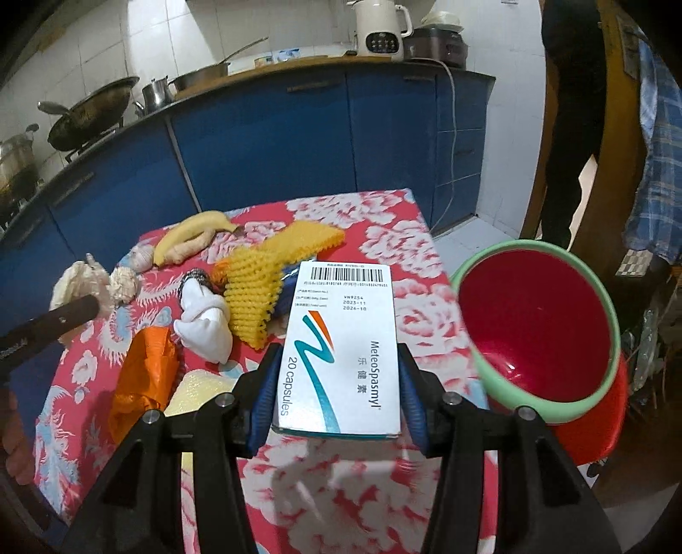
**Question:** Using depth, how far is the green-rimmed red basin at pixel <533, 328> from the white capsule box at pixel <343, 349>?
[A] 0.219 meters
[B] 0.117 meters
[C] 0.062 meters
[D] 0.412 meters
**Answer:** D

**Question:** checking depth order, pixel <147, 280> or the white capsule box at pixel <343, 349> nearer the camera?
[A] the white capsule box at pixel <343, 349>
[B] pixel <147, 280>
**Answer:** A

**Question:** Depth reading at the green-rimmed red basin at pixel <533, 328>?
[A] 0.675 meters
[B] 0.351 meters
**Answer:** B

